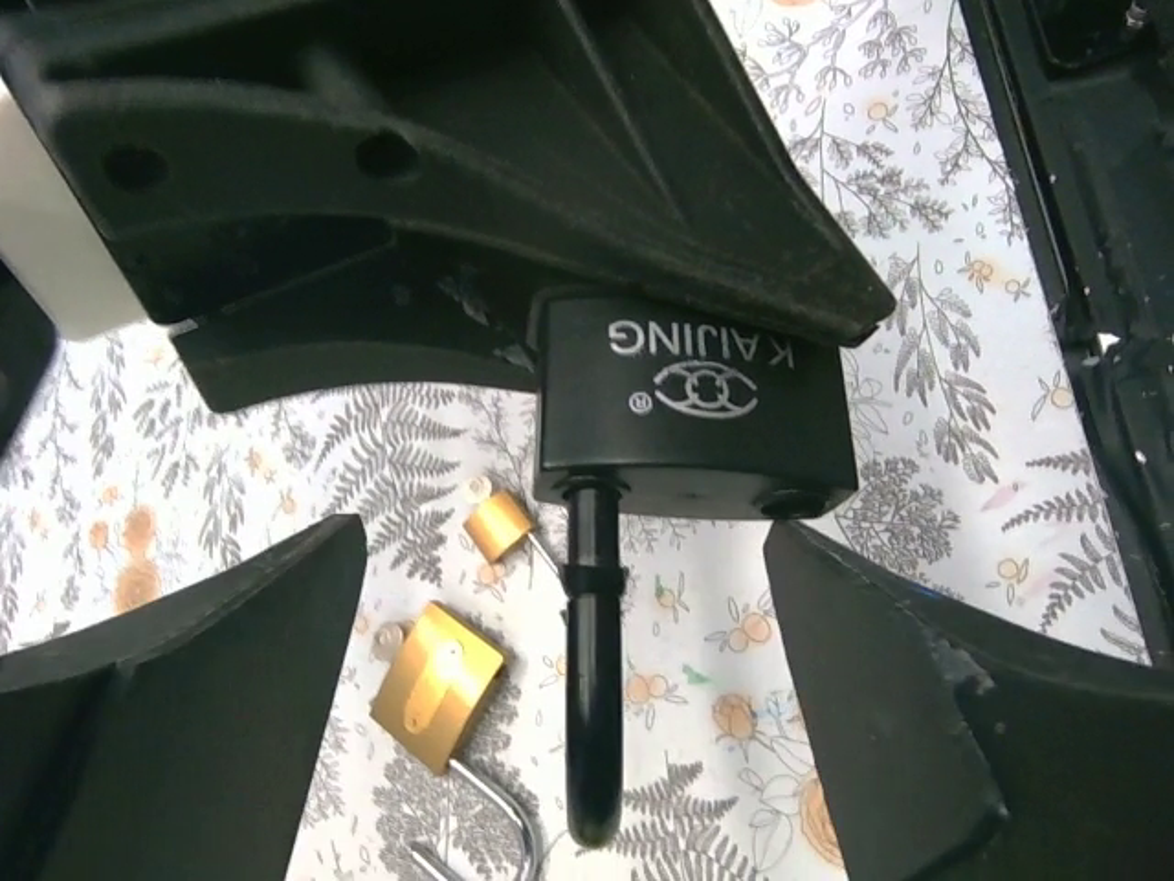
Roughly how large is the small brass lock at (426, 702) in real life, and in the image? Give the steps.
True span ≈ 6.5 cm
Edges: (401, 745), (470, 630)
Apparent span = sqrt((470 - 401)^2 + (745 - 630)^2) = 134 px
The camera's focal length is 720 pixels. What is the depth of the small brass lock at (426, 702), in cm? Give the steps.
Distance from the camera = focal length * true span / apparent span = 720 * 6.5 / 134 = 34.9 cm
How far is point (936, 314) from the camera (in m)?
0.31
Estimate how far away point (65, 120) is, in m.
0.08
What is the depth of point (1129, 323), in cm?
28.8
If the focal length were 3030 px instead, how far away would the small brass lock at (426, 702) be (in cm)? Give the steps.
Distance from the camera = focal length * true span / apparent span = 3030 * 6.5 / 134 = 147.0 cm
